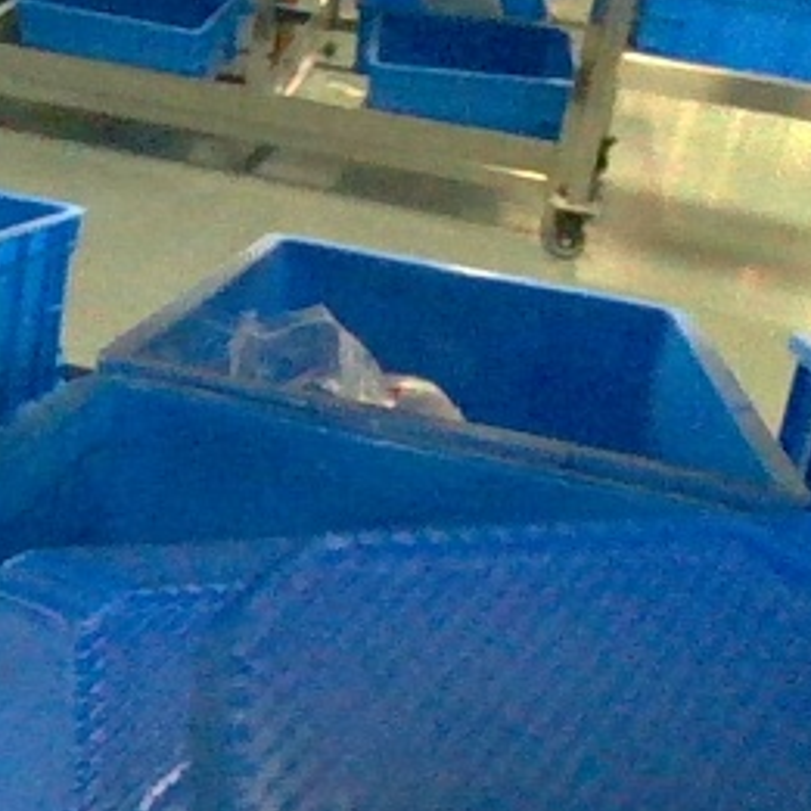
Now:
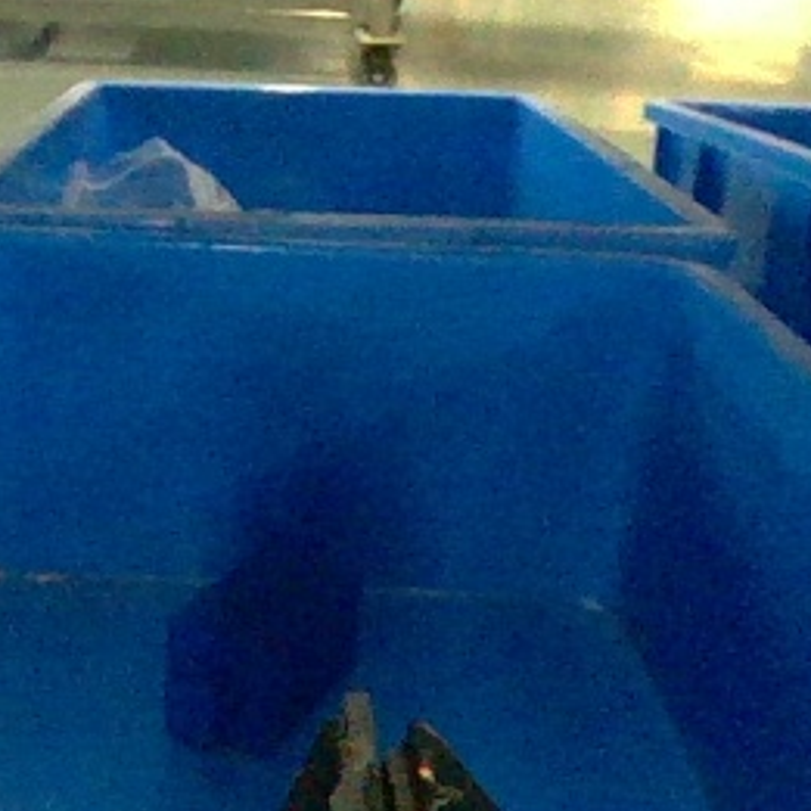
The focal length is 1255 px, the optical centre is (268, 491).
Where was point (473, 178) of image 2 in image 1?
[610, 379]
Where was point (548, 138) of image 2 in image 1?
[682, 359]
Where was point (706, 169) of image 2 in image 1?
out of view
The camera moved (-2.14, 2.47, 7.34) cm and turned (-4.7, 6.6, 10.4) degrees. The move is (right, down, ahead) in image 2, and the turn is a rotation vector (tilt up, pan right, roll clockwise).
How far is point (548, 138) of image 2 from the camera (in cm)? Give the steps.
In image 1: (682, 359)
Lens distortion: small
With the camera's turn undone = (682, 359) rotated by (4.7, -6.6, -10.4) degrees = (493, 201)
Shift in y = 201 - 138 = 63 px
Pixels from centre = 201 - 491 = -290 px
Depth = (focal length · move down - pixels from centre · move ahead) / shift = (1255 · 2.47 - (-290) · 7.34) / 63 = (3099.85 - (-2128.6)) / 63 = 5228.45 / 63 = 83.0 cm
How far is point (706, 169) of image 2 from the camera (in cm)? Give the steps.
In image 1: out of view, so can't triangulate
Estimated depth ≈ 84.5 cm
